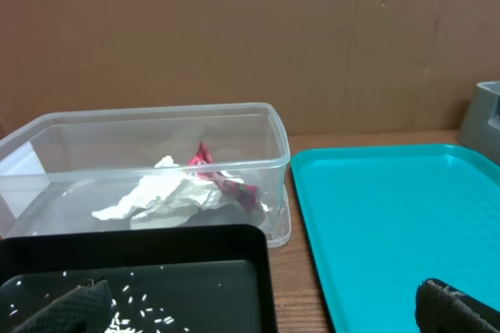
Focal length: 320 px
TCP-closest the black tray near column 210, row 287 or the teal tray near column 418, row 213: the black tray
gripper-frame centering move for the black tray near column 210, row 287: left by 2.0 inches, down by 6.1 inches
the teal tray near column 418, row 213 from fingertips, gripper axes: right by 7.5 inches, down by 5.6 inches, forward by 10.5 inches
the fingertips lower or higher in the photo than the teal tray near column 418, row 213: lower
